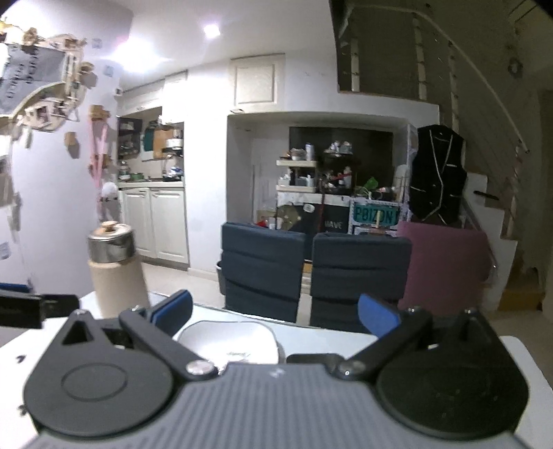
Input: Tell me how far into the scene the point at (429, 137) sits, measured from the camera. [feet] Digits only.
Output: 4.9
Input: Which is closer: the point at (298, 172), the point at (375, 248)?
Output: point at (375, 248)
Input: Using depth, how far is the point at (296, 44) from the point at (162, 194), in feet? Digits only.
Output: 5.8
Input: Which is the closer of the two, the point at (241, 160) or the point at (399, 78)?
Output: point at (399, 78)
Input: Would the point at (162, 194) be more than 4 feet from the camera in this shot?
Output: Yes.
Input: Checking: how far is the point at (296, 44) from my camera right now, in feet? Digits only.
Output: 4.6
Input: need distance the point at (375, 248) to the point at (399, 78)
[feet] Digits only.
Output: 4.6
